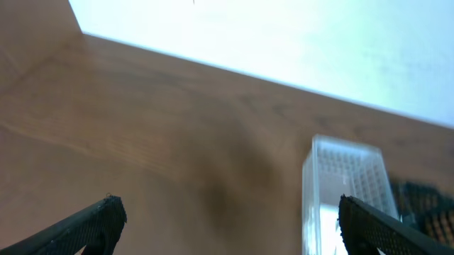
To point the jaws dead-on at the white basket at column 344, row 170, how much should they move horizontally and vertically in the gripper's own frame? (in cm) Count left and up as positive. -23.6, -21.2
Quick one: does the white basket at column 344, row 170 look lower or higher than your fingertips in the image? Higher.
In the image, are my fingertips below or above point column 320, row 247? Above.
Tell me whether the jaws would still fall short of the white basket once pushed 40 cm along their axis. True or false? False.
